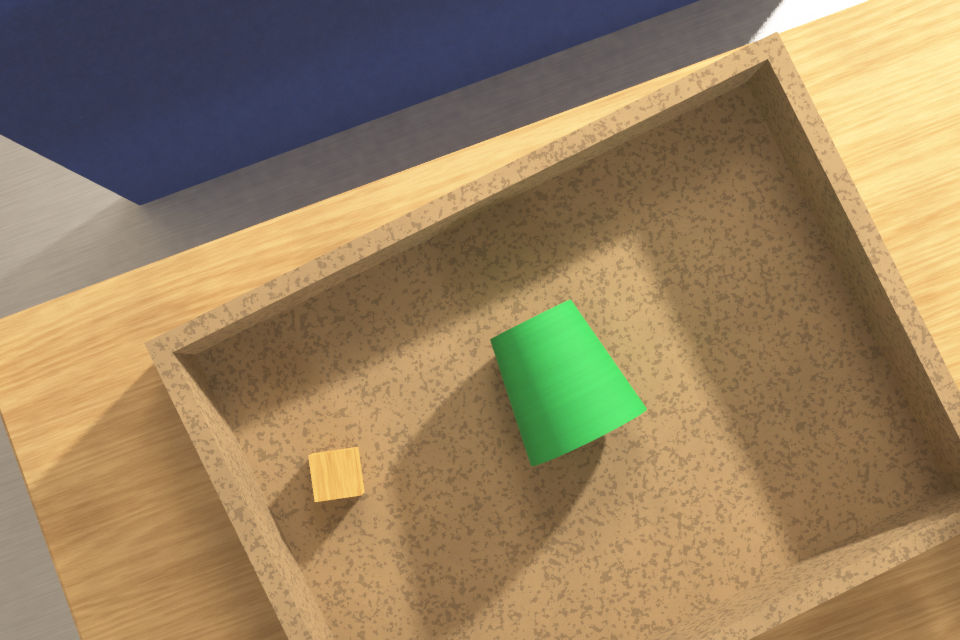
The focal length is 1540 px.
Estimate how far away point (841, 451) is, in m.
0.939
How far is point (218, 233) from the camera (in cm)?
175.2
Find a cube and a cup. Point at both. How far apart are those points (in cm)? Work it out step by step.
Cube: at (336, 474), depth ≈ 91.0 cm
Cup: at (562, 383), depth ≈ 87.0 cm
Gap across the image ≈ 14.3 cm
Depth gap = 91.0 - 87.0 = 4.0 cm
Total distance = √(gap across the image² + depth gap²) = √(14.3² + 4.0²) = 14.8 cm
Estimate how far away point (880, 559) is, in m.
0.865
